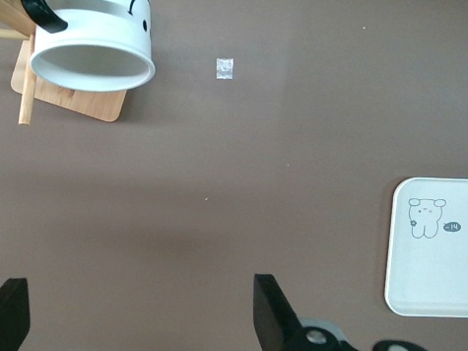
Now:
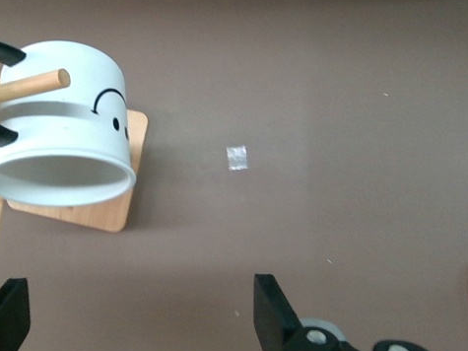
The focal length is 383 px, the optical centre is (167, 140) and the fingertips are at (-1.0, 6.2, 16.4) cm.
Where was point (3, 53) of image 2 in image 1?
out of view
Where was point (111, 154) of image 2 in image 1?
[142, 51]
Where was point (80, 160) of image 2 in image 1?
[117, 52]
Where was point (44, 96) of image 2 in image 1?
out of view
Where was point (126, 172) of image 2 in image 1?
[149, 68]
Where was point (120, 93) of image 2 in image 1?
out of view
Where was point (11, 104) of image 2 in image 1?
out of view
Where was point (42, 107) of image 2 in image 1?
[88, 3]
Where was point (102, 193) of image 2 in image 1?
[121, 83]
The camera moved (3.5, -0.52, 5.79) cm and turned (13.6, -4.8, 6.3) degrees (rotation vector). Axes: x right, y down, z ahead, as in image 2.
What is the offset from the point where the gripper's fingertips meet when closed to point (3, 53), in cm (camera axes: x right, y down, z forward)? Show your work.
In image 1: out of view, so can't triangulate
Estimated depth ≈ 22.3 cm
Right of the camera = (x - centre x) × depth / focal length = (3 - 167) × 22.3 / 383 = -9.5 cm
Down from the camera = (y - centre y) × depth / focal length = (53 - 140) × 22.3 / 383 = -5.1 cm
Offset = (right, down, depth) - fingertips = (-9.5, -5.1, 22.3) - (-1.0, 6.2, 16.4) = (-8.5, -11.3, 5.9) cm
Between the fingers? no
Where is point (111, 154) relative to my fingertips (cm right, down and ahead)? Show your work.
In image 1: (142, 51)
Lens distortion: small
Corrected for the turn = (142, 51) rotated by (-13.6, 4.8, -6.3) degrees = (170, 145)
Disparity in x = 170 - 111 = 59 px
Pixels from centre = 170 - 167 = 3 px
Depth = (focal length × move right - pixels from centre × move ahead) / disparity = (383 × 3.5 - 3 × 5.79) / 59 = (1340.5 - 17.37) / 59 = 1323.13 / 59 = 22.4 cm
Right of the camera = (x - centre x) × depth / focal length = (111 - 167) × 22.4 / 383 = -3.3 cm
Down from the camera = (y - centre y) × depth / focal length = (154 - 140) × 22.4 / 383 = 0.8 cm
Offset = (right, down, depth) - fingertips = (-3.3, 0.8, 22.4) - (-1.0, 6.2, 16.4) = (-2.3, -5.4, 6.0) cm
Between the fingers? no
